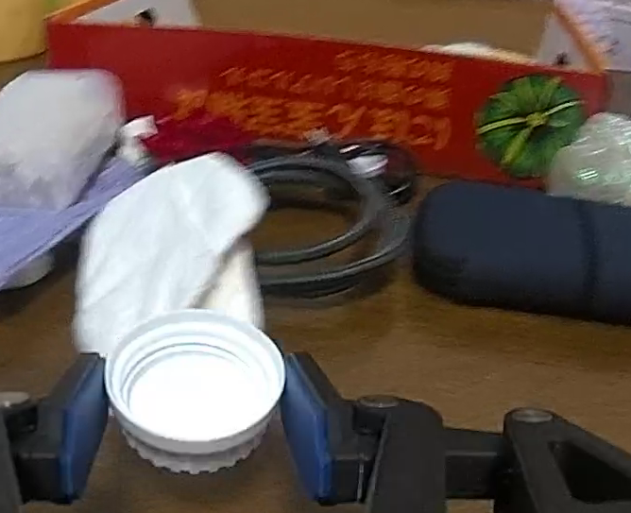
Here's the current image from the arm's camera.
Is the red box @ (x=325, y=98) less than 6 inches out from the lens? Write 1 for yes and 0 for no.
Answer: 0
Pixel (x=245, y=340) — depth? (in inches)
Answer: 5.8 inches
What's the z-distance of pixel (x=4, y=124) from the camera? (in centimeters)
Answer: 31.3 centimeters
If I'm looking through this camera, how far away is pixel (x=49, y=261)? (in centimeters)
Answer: 27.5 centimeters
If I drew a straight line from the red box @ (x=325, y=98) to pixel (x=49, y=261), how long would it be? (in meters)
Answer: 0.178 meters
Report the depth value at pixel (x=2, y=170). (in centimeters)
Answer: 30.1 centimeters
